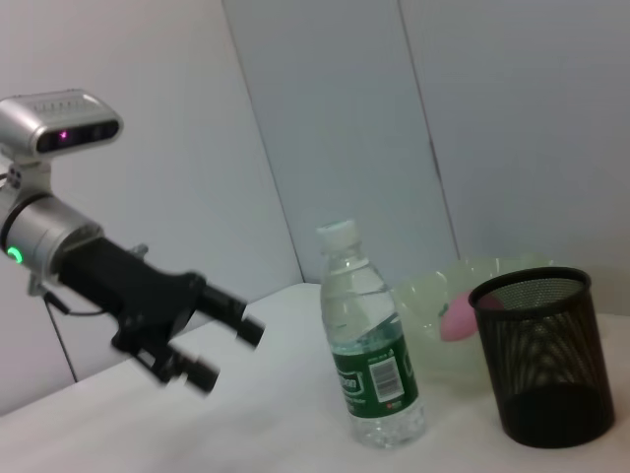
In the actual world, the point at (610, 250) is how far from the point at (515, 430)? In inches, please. 9.2in
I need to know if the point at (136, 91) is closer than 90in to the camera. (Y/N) Y
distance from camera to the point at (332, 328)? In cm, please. 46.2cm
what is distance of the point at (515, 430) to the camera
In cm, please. 42.7cm
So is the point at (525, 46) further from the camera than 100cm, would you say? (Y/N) N
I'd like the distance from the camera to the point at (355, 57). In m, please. 0.769m
